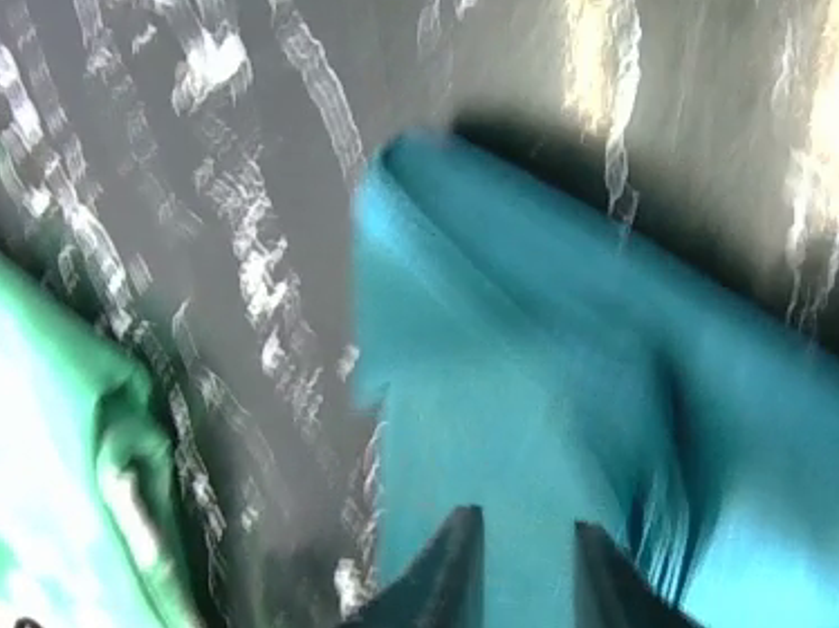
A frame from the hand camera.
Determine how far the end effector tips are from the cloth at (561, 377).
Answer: My estimate: 2.8 centimetres.
